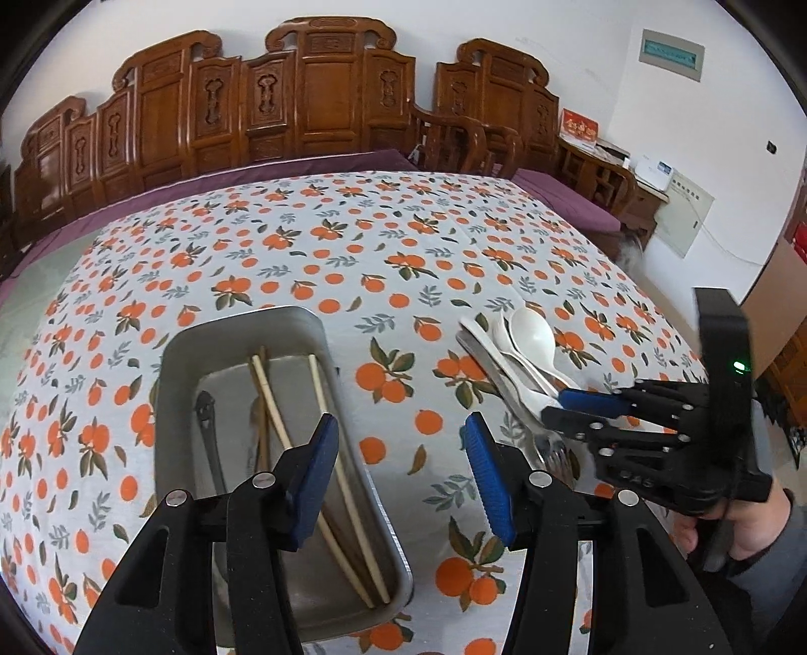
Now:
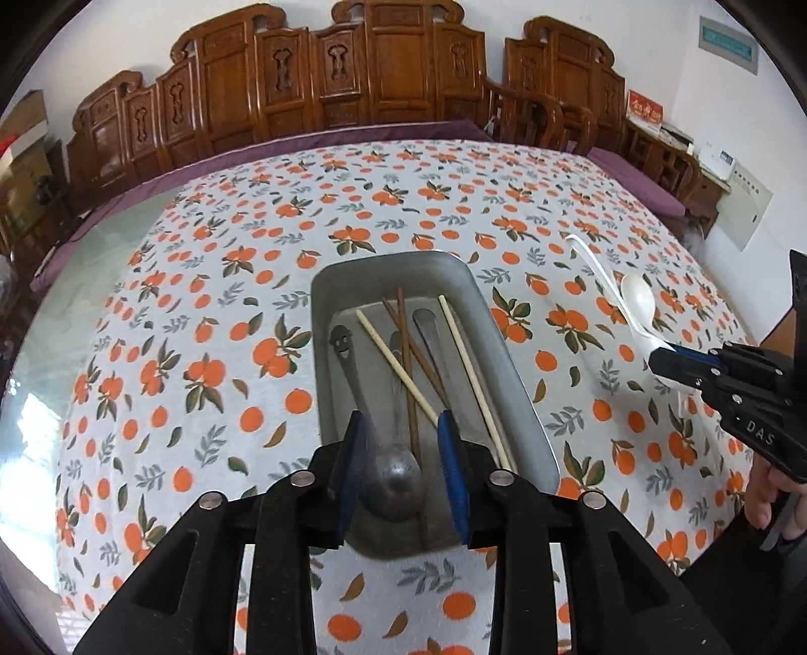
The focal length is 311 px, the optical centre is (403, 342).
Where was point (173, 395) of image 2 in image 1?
[71, 458]
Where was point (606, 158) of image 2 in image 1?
[535, 179]
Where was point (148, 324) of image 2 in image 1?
[54, 382]
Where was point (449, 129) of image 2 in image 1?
[371, 160]
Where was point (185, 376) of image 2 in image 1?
[79, 439]
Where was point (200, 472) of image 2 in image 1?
[94, 536]
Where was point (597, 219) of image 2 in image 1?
[513, 244]
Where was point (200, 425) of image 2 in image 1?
[91, 490]
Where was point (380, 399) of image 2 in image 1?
[237, 474]
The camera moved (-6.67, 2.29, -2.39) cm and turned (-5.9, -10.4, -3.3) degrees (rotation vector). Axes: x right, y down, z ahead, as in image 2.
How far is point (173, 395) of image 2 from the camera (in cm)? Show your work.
Match in image 1: (71, 458)
Lens distortion: too large to triangulate
Estimated depth ~ 22.3 cm
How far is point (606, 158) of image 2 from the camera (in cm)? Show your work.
Match in image 1: (535, 179)
Lens distortion: too large to triangulate
Estimated depth ~ 93.7 cm
